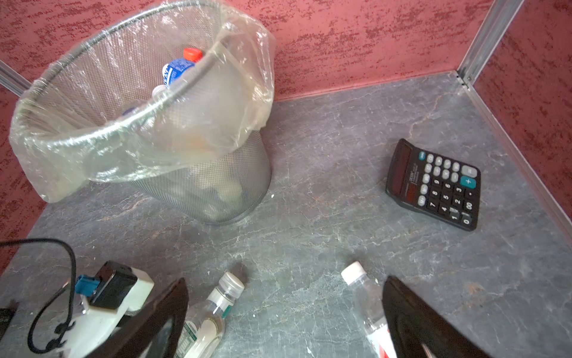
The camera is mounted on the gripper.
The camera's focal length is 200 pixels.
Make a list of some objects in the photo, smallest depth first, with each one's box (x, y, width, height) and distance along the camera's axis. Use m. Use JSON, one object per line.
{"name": "clear plastic bottle", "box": [174, 272, 70, 86], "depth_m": 0.283}
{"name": "bottle with red cap", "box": [163, 48, 40, 39], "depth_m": 0.293}
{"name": "clear plastic bottle", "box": [341, 261, 56, 97], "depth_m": 0.297}
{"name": "clear plastic bag", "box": [10, 0, 265, 202], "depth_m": 0.299}
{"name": "metal mesh trash can", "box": [131, 131, 140, 93], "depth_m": 0.331}
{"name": "black calculator", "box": [386, 138, 95, 93], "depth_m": 0.343}

